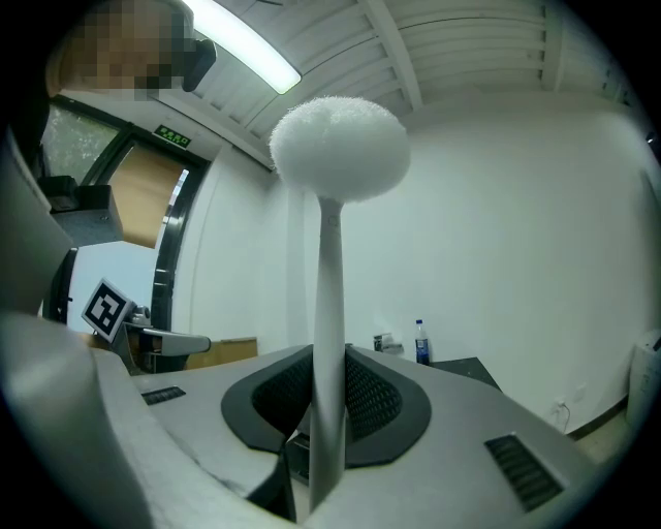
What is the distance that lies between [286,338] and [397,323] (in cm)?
77.4

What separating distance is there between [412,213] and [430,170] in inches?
15.89

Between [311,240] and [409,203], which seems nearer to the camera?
[409,203]

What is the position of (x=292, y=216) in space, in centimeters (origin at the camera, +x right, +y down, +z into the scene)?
(-36.1, -44.9, 144.6)

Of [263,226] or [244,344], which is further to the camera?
[263,226]

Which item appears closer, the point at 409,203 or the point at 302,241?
the point at 409,203

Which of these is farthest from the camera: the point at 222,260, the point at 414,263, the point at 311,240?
the point at 311,240

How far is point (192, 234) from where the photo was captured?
983 mm

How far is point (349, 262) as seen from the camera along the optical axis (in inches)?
46.12

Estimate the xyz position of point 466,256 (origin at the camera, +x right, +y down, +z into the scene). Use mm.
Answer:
(806, -38, 753)

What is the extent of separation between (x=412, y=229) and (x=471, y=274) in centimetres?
46.3

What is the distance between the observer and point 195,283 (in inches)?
36.91

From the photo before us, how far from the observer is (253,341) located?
118.5cm

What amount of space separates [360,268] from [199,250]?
4.118 ft

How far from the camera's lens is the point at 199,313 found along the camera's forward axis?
0.908m

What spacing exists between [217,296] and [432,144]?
2.167m

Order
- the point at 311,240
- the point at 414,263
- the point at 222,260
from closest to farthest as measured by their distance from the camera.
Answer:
the point at 414,263
the point at 222,260
the point at 311,240

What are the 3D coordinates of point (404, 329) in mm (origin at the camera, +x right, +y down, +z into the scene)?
(451, 403, 858)

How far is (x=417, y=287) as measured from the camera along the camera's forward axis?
34.47 inches

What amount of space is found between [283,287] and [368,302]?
648 millimetres

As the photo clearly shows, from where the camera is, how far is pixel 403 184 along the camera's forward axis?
107.3 cm

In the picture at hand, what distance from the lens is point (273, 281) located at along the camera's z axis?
4.161 feet

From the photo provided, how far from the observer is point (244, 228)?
4.586ft
